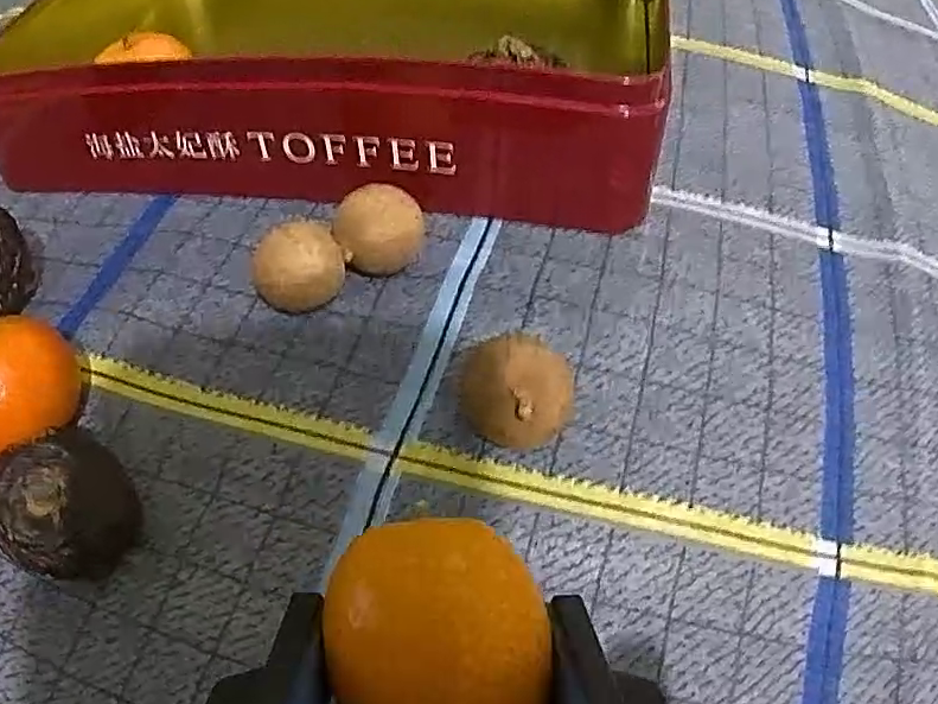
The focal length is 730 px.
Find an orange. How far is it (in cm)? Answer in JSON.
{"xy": [435, 628], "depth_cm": 9.8}
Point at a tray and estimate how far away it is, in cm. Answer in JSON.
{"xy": [330, 12], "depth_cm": 28.2}
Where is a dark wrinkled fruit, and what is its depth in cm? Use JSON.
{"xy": [59, 500], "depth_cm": 14.1}
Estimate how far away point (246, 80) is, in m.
0.177
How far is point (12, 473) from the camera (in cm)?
14.2
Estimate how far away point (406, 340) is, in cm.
18.3
